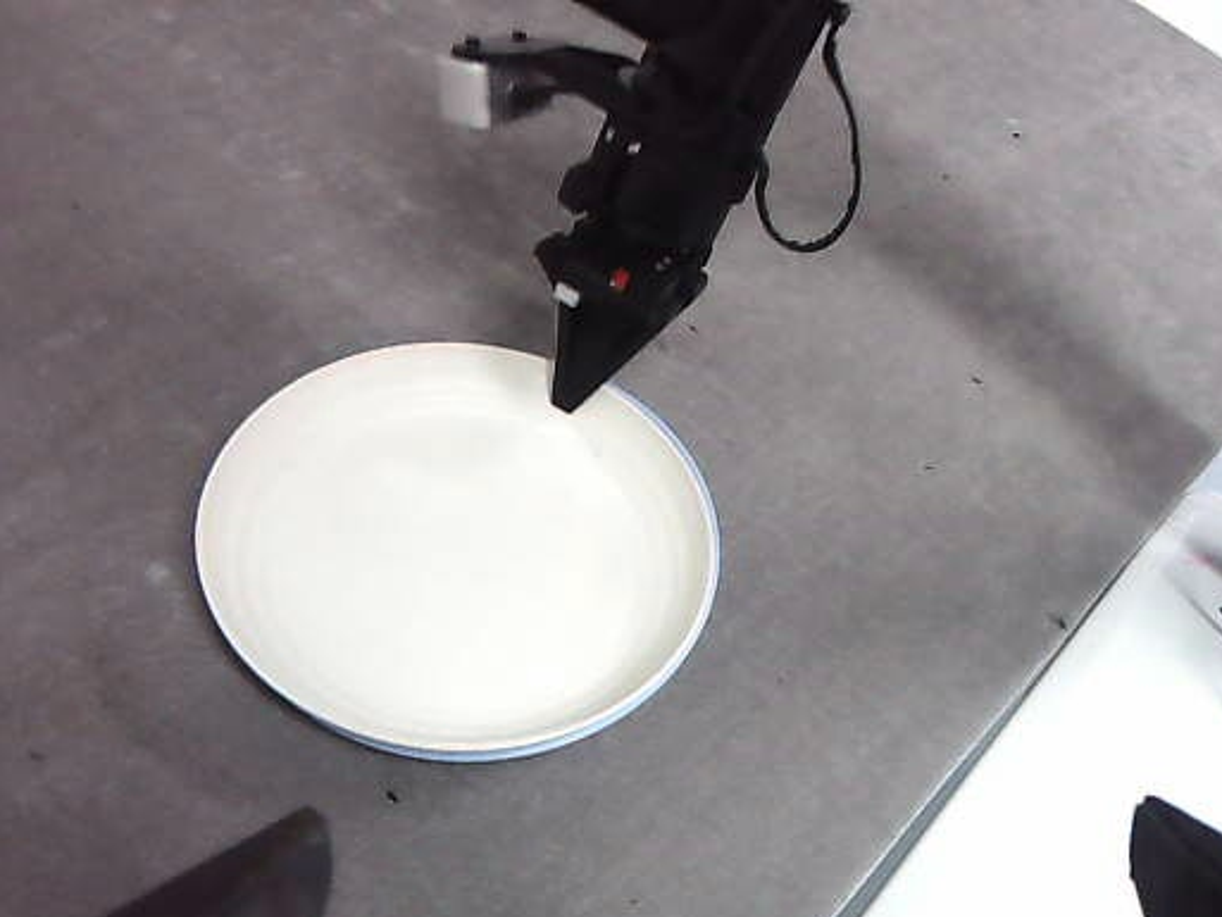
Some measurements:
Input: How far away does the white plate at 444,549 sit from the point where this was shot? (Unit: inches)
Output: 18.6 in or so.
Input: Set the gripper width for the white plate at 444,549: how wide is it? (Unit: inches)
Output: Just about 8.5 in.
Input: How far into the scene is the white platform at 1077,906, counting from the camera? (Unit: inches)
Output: 17.7 in.
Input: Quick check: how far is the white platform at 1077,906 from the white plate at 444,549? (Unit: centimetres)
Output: They're about 30.8 cm apart.
